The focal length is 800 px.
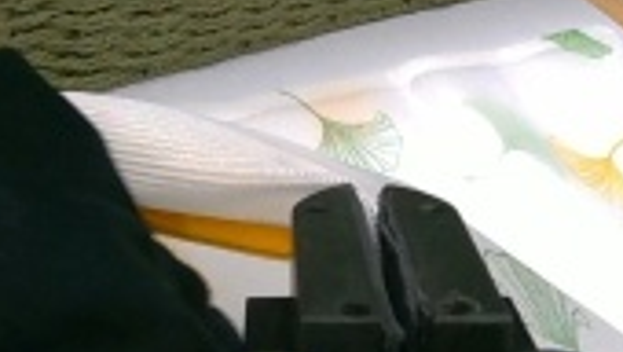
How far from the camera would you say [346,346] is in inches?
3.07

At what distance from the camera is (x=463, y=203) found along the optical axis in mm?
318

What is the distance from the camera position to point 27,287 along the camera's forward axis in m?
0.111

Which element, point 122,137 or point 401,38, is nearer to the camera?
point 122,137

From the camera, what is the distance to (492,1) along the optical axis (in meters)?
0.438

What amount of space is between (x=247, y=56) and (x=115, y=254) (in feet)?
0.789

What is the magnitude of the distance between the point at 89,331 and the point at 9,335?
11 millimetres

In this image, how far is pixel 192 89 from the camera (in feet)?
1.075

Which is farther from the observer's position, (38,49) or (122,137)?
(38,49)

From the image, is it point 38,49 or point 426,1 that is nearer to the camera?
point 38,49

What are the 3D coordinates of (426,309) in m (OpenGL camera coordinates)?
(0.012, -0.014, -0.080)

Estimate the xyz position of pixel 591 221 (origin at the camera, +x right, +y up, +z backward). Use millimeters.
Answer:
(115, -19, -329)

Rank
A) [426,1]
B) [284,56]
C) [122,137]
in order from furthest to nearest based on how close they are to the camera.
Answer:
[426,1] > [284,56] > [122,137]

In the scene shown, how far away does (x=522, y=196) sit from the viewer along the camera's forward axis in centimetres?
33.0

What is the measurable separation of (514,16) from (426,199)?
34.2 cm

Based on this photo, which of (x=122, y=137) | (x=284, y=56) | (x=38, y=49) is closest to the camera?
(x=122, y=137)

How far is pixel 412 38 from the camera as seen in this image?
15.43 inches

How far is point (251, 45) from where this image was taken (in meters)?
0.348

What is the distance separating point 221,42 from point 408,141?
0.293 feet

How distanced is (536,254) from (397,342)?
0.239 meters

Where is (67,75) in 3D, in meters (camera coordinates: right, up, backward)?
(-0.092, 0.038, -0.302)

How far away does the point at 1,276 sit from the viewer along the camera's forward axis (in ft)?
0.365

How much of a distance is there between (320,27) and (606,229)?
15.3cm
